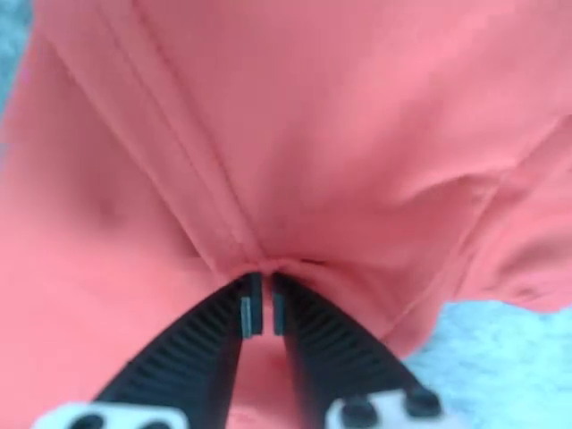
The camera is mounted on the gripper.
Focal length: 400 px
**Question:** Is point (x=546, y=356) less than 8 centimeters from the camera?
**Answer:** no

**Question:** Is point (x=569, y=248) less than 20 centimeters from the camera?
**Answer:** yes

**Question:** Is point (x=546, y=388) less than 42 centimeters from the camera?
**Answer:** yes

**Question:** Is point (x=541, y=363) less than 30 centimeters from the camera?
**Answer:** yes

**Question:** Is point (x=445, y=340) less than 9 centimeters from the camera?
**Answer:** no

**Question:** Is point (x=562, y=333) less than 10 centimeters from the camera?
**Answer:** no

